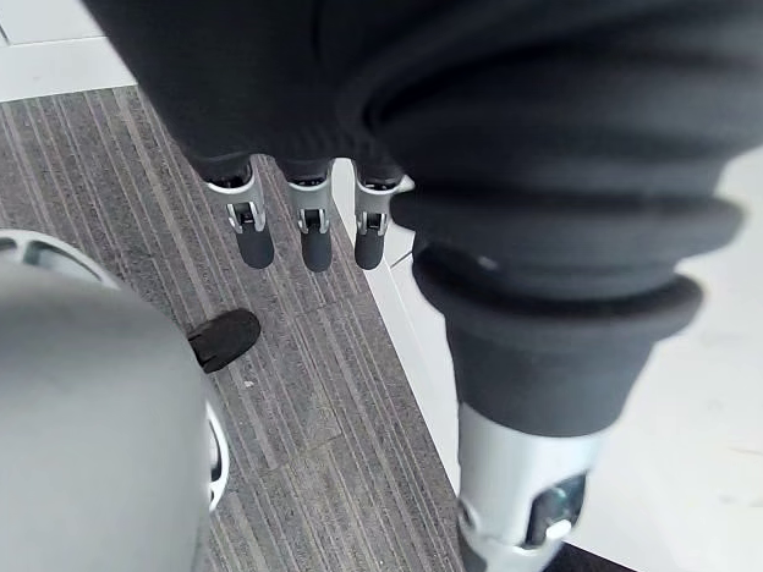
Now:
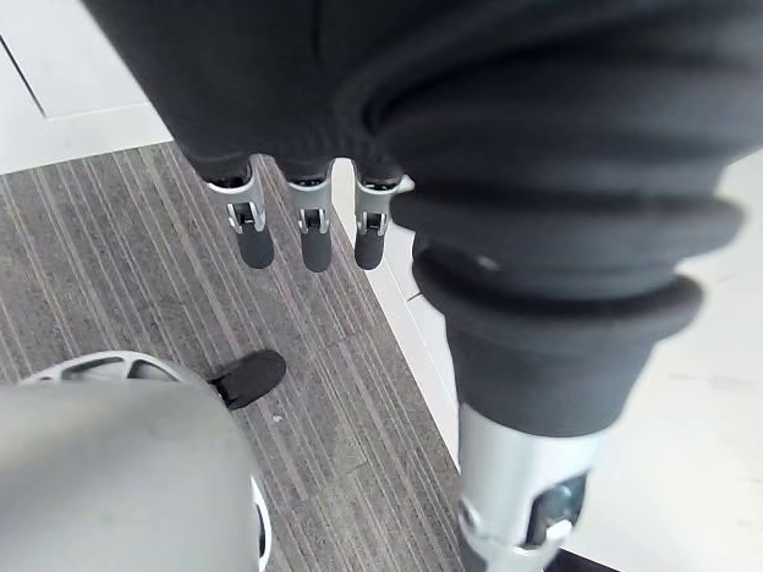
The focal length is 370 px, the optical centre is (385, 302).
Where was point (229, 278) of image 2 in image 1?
[204, 233]
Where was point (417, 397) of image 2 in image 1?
[398, 371]
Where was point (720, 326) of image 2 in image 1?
[722, 270]
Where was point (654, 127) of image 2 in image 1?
on the gripper
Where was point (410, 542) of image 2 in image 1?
[382, 518]
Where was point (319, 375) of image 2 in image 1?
[296, 342]
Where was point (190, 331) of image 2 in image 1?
[158, 286]
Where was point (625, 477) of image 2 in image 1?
[606, 451]
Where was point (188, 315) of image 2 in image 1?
[158, 269]
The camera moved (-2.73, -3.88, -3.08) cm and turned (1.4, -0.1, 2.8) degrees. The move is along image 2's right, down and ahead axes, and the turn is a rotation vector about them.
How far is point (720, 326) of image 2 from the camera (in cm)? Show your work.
Match in image 1: (722, 270)
Lens distortion: small
With the camera's turn undone = (722, 270) rotated by (-1.4, 0.1, -2.8) degrees = (721, 263)
Shift in y = 263 - 326 = -63 px
Pixels from centre = 263 - 302 = -39 px
Depth = (focal length * move down - pixels from centre * move ahead) / shift = (370 * (-3.88) - (-39) * (-3.08)) / (-63) = (-1435.6 - 120.12) / (-63) = -1555.72 / (-63) = 24.7 cm
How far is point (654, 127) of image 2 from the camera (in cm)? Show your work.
Match in image 1: it moves with the camera, so can't triangulate
Depth ≈ 4.2 cm
